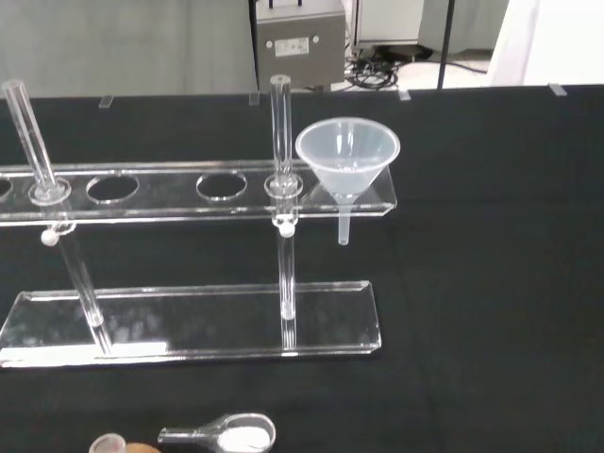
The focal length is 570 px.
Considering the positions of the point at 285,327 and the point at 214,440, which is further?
the point at 285,327

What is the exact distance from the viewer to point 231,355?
1.984 ft

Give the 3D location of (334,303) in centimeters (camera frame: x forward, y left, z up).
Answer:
(66.0, -3.4, -8.7)

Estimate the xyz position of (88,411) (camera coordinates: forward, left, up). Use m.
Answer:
(0.555, 0.206, -0.176)

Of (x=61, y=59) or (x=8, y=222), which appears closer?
(x=8, y=222)

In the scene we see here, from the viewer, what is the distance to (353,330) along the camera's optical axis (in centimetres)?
62.9

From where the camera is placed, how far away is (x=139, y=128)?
0.95 metres

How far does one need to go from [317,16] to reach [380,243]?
4.233 feet

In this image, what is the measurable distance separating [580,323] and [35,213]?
1.854 feet

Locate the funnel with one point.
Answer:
(347, 159)

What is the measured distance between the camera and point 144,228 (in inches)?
29.91

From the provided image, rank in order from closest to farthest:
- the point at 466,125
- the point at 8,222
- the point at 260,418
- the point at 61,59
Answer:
the point at 8,222
the point at 260,418
the point at 466,125
the point at 61,59

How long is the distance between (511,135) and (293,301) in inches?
20.96

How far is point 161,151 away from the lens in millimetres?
903

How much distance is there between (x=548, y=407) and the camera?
0.56m

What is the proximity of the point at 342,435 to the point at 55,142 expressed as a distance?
2.183 ft

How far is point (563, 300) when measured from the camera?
26.29 inches

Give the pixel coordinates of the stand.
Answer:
(281, 142)

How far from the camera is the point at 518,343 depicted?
2.036 ft
